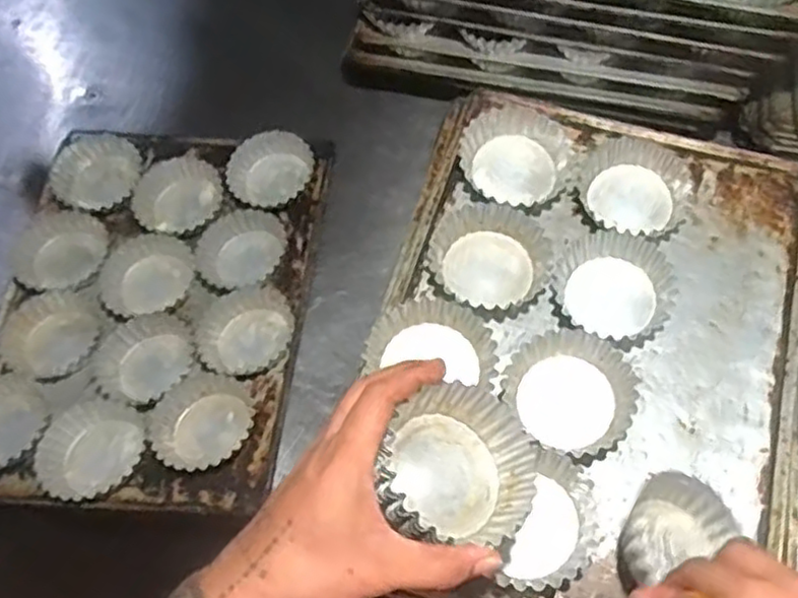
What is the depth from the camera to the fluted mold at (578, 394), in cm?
54.0
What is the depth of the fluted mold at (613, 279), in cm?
58.7
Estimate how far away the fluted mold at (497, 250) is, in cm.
59.3
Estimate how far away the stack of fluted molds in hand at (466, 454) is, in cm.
42.6
